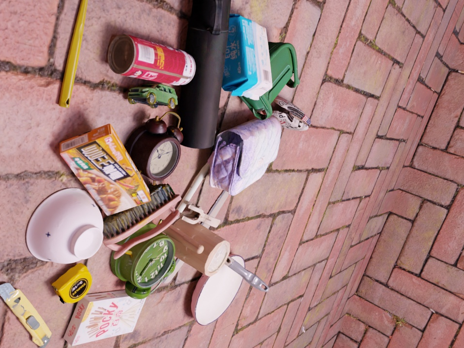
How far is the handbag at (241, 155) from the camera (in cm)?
89.7
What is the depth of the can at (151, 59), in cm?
63.7
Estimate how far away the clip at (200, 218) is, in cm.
87.5
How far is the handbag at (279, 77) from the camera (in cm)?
86.3
